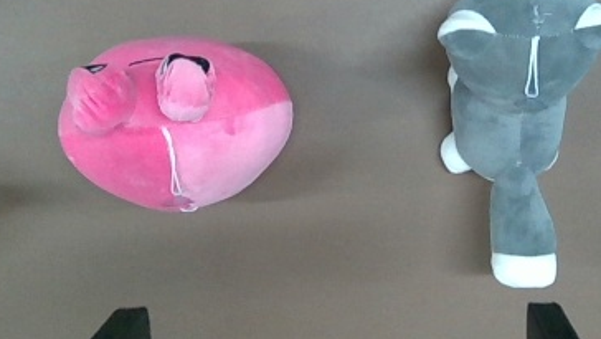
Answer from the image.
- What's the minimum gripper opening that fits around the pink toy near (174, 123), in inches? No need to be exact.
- Approximately 7 inches.
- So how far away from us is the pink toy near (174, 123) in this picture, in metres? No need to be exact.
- 0.47 metres or so.
